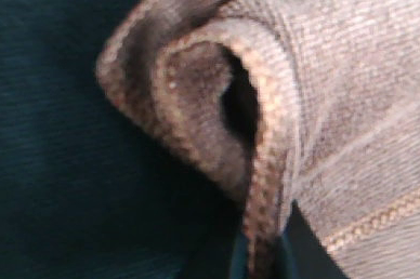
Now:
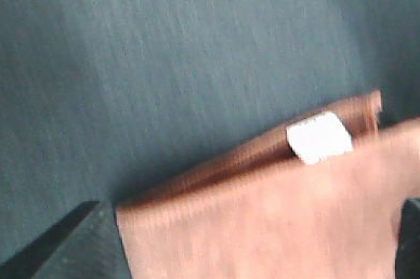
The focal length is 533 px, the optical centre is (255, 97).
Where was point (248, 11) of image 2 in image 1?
out of view
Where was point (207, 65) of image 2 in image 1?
out of view
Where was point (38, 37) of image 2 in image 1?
out of view
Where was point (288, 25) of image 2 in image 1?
out of view
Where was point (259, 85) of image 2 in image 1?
out of view
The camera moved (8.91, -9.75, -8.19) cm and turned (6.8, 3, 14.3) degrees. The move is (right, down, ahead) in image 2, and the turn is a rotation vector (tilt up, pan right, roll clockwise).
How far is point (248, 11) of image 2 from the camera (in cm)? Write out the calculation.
In image 1: out of view, so can't triangulate
Depth ~ 27.6 cm
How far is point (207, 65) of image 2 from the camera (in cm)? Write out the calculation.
In image 1: out of view, so can't triangulate
Depth ~ 26.1 cm
